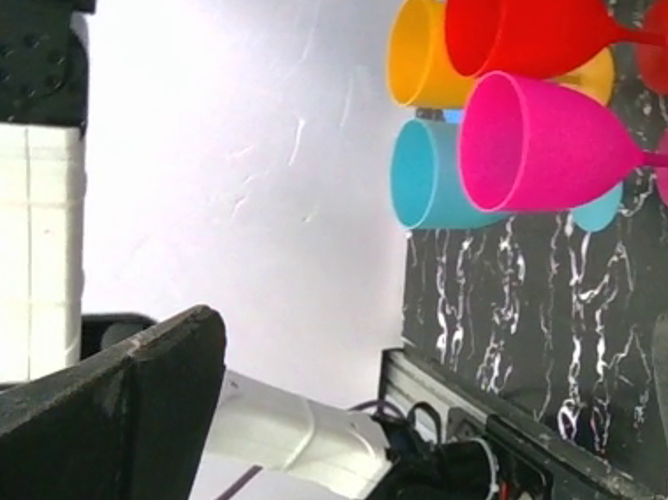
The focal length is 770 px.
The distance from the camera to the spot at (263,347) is 98.0 centimetres.
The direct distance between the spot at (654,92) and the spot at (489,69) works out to 16.7 centimetres.
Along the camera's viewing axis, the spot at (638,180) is 55.4 centimetres out.
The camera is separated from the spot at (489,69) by 45.5 centimetres.
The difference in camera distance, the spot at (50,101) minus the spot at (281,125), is -50.3 centimetres.
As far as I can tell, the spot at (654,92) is 53.7 centimetres from the camera.
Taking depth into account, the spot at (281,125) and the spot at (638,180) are 49.8 centimetres apart.
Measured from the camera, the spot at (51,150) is 45.6 centimetres away.
